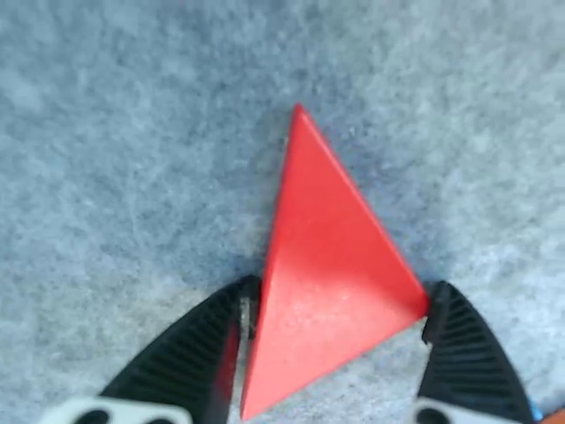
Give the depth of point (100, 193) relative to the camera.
roughly 10.7cm
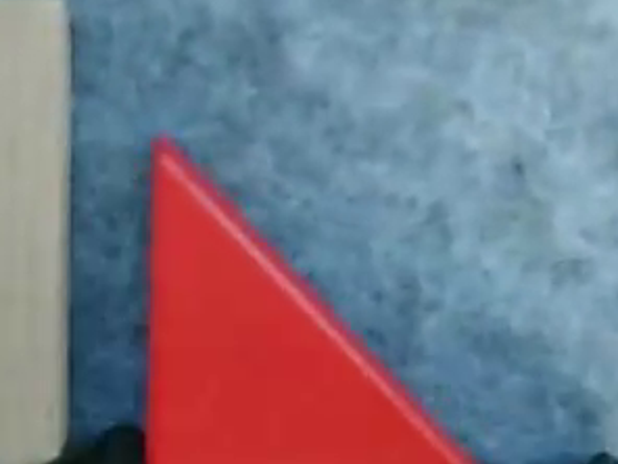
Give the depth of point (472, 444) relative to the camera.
roughly 11.7cm
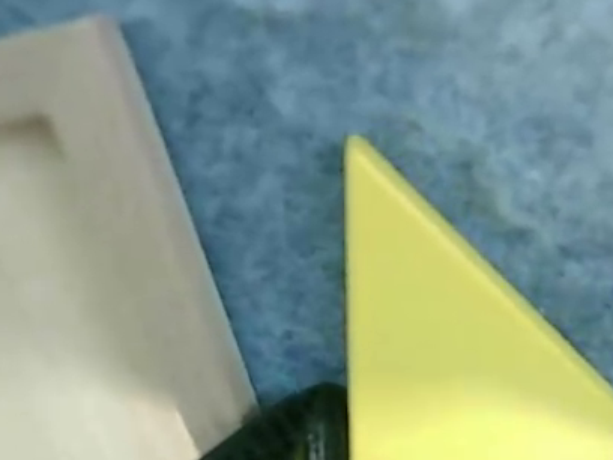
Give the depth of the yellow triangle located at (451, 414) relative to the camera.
roughly 10.5cm
